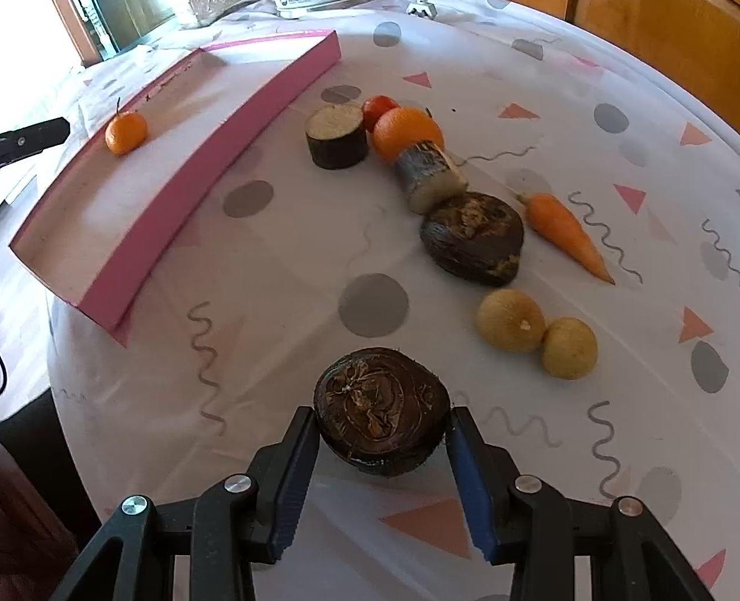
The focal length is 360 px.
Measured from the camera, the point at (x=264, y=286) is 168 millimeters away.
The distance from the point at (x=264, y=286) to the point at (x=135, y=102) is 293 millimeters.
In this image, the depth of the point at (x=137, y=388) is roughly 148 millimeters.
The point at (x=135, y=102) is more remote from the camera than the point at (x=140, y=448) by 133 millimeters.
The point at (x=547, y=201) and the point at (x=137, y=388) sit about 228 millimeters from each other.
